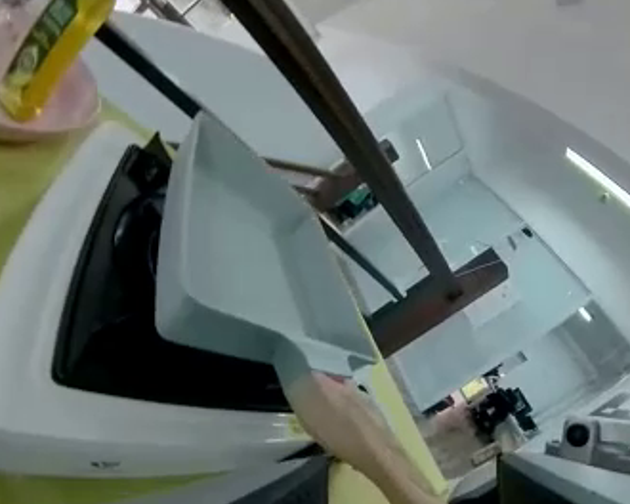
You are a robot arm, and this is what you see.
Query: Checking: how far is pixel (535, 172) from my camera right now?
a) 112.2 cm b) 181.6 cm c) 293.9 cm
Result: c)
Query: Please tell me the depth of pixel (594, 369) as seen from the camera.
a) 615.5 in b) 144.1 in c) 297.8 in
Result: b)
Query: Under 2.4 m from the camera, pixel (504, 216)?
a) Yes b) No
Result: b)
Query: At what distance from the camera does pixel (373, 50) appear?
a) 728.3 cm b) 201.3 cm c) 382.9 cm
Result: c)
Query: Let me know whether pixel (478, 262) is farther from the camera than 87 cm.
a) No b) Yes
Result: b)
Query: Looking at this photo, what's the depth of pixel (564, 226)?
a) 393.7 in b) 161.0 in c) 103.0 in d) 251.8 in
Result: c)
